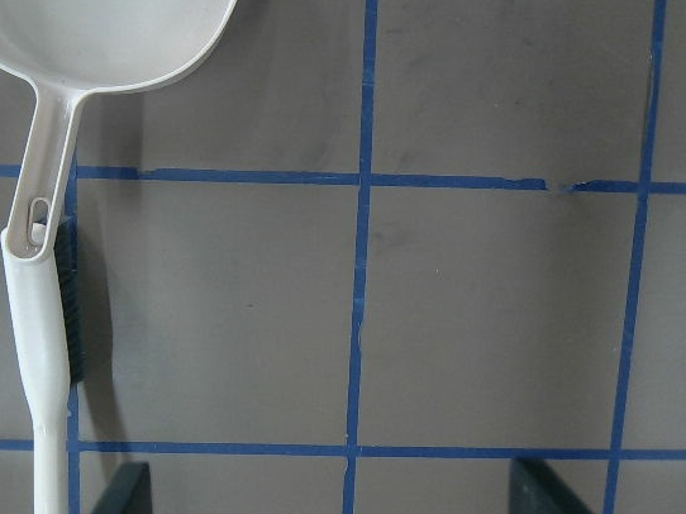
### What would it take, sideways and vertically, for the arm to point at the white dustpan? Report lengths in cm.
left 17.4, then up 21.5

### How far must you still advance to be level with the white dustpan? Report lengths in cm.
32.8

